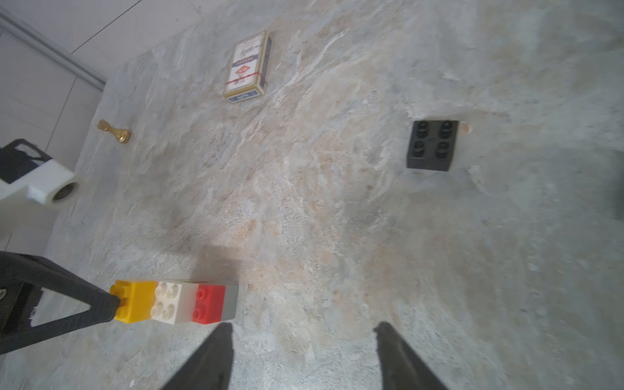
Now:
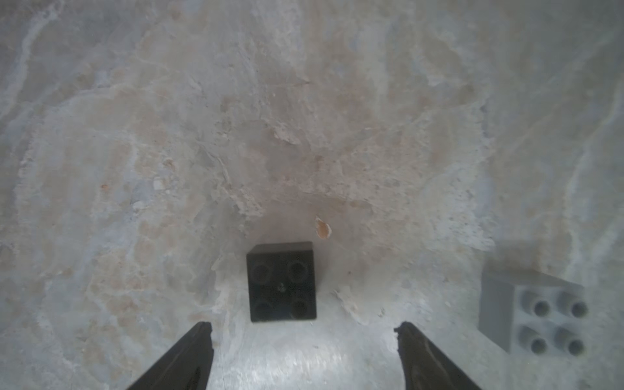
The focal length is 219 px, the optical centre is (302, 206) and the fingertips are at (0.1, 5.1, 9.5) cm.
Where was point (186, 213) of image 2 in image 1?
[375, 115]
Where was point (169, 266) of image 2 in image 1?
[357, 141]
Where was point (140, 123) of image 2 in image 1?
[366, 74]
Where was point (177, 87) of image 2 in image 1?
[390, 58]
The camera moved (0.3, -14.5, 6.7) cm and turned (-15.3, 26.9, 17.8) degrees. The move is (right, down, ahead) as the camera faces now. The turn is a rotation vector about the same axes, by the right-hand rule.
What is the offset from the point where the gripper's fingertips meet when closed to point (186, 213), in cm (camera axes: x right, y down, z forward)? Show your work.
In image 1: (375, 115)
Lens distortion: small
With the camera's turn undone = (375, 115) rotated by (15.3, -26.9, -17.8) degrees = (227, 33)
Disparity in y = 33 − 213 = -180 px
Pixels from centre = 33 − 206 = -173 px
Depth = (focal length × move down − pixels from centre × move ahead) / disparity = (219 × (-14.5) − (-173) × 6.7) / (-180) = (-3175.5 − (-1159.1)) / (-180) = -2016.4 / (-180) = 11.2 cm
Right of the camera = (x − centre x) × depth / focal length = (186 − 302) × 11.2 / 219 = -5.9 cm
Down from the camera = (y − centre y) × depth / focal length = (213 − 206) × 11.2 / 219 = 0.4 cm
From the fingertips = (right, down, depth) − fingertips = (-5.9, 0.4, 11.2) − (0.1, 5.1, 9.5) = (-6.0, -4.7, 1.7) cm
Is that point where the fingertips would close? no
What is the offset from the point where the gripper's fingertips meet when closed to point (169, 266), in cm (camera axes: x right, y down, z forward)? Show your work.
In image 1: (357, 141)
Lens distortion: small
With the camera's turn undone = (357, 141) rotated by (15.3, -26.9, -17.8) degrees = (217, 69)
Disparity in y = 69 − 266 = -197 px
Pixels from centre = 69 − 206 = -137 px
Depth = (focal length × move down − pixels from centre × move ahead) / disparity = (219 × (-14.5) − (-137) × 6.7) / (-197) = (-3175.5 − (-917.9)) / (-197) = -2257.6 / (-197) = 11.5 cm
Right of the camera ≈ -7.0 cm
Down from the camera ≈ 2.9 cm
From the fingertips = (right, down, depth) − fingertips = (-7.0, 2.9, 11.5) − (0.1, 5.1, 9.5) = (-7.1, -2.2, 2.0) cm
Is that point where the fingertips would close? no
